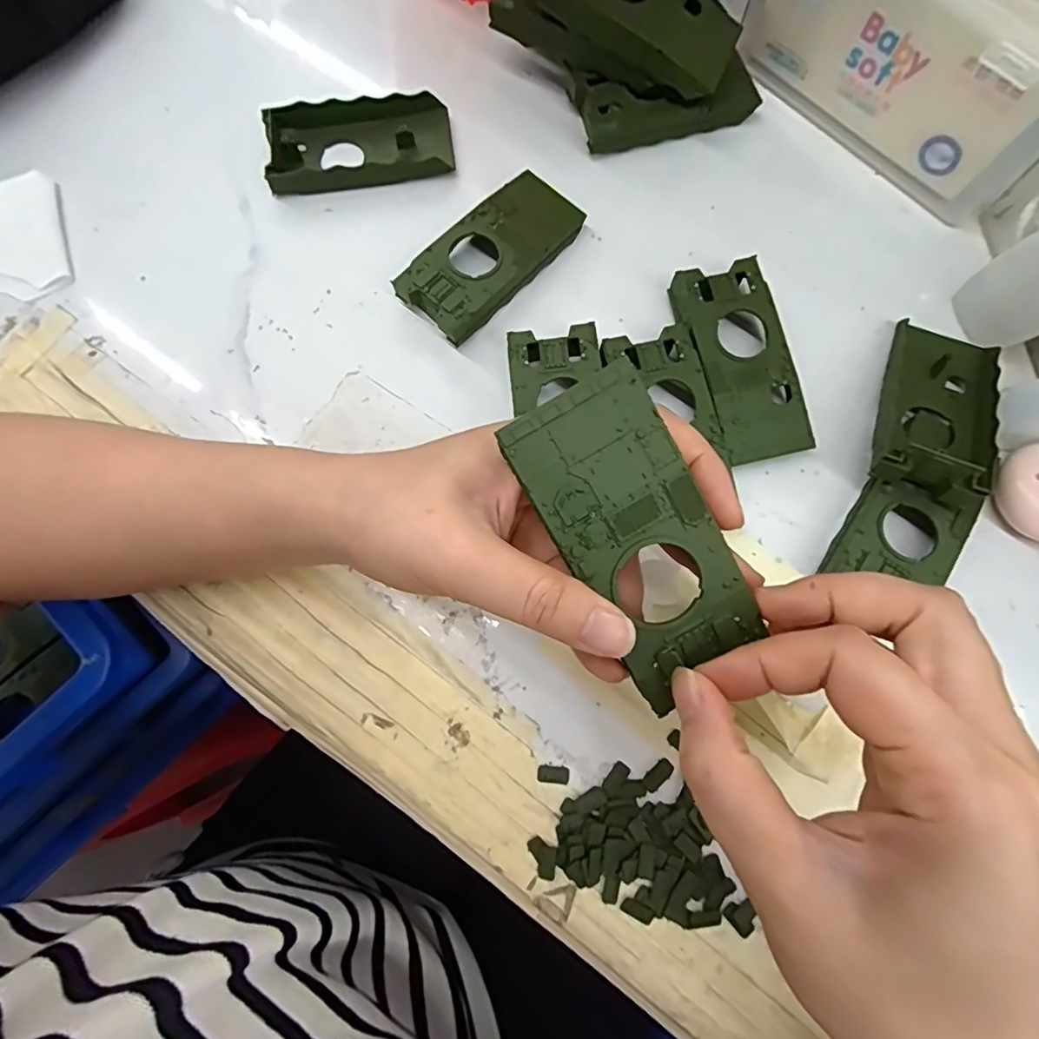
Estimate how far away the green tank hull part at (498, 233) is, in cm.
29.4
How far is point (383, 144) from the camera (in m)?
0.301
